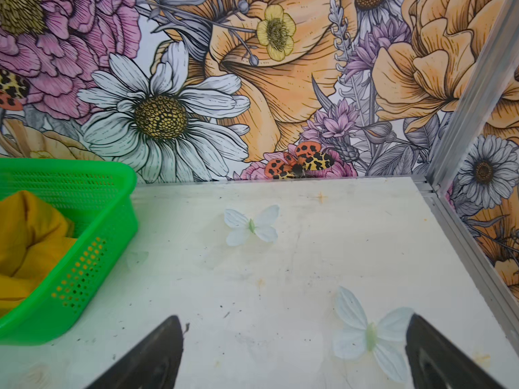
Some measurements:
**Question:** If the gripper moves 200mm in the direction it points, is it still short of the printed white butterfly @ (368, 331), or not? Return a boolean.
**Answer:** False

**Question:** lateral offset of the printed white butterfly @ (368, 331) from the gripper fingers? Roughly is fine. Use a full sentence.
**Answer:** Centering the tool tip on the printed white butterfly @ (368, 331) calls for a sideways translation of 10cm to the right.

